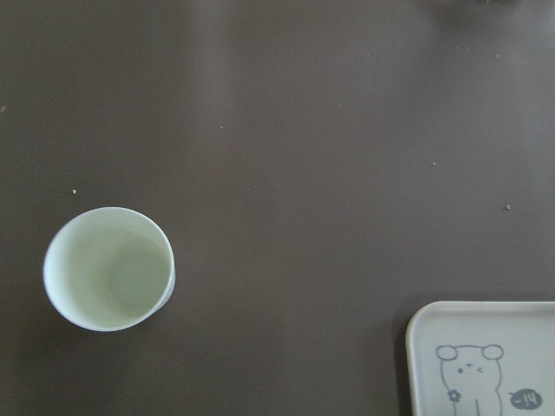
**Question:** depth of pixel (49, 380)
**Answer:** 11.8in

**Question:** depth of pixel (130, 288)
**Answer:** 12.8in

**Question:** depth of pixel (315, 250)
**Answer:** 13.8in

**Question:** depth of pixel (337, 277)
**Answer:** 13.6in

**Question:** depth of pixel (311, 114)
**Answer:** 15.3in

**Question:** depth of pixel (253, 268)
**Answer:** 13.4in

